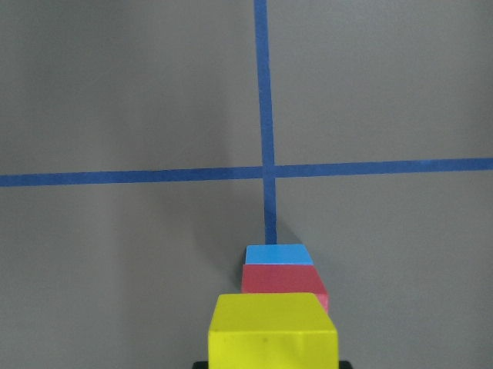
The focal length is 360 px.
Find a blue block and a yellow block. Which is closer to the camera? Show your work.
Blue block: at (259, 254), depth ≈ 27.6 cm
Yellow block: at (259, 330), depth ≈ 13.8 cm
Comparison: 13.8 < 27.6
Closer: yellow block
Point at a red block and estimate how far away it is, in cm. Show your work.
Location: (263, 278)
Endpoints: (243, 271), (325, 289)
Apparent size = √((325 − 243)² + (289 − 271)²) = 84 px
Physical size ≈ 5.6 cm
Distance from the camera = focal length × physical size ÷ apparent size = 360 × 5.6 ÷ 84 = 24.0 cm
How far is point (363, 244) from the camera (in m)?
0.299
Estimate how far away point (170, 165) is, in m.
0.296
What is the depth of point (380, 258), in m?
0.300
